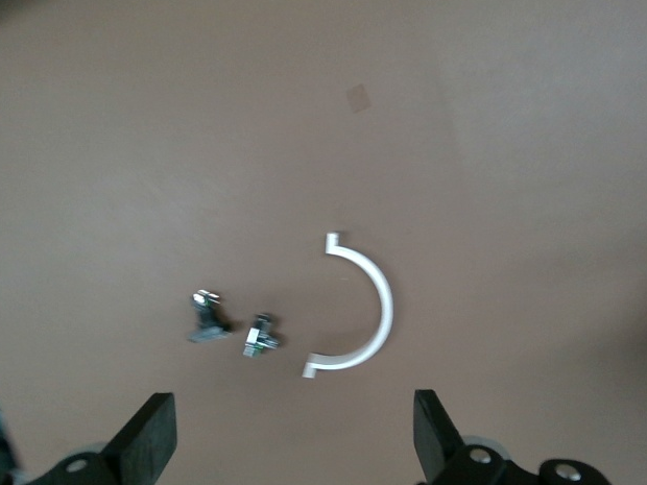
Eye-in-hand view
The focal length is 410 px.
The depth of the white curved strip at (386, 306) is 19.7 in.
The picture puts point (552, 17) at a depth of 17.4 in.
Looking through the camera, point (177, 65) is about 20.1 in away.
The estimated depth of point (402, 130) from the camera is 19.0 in.
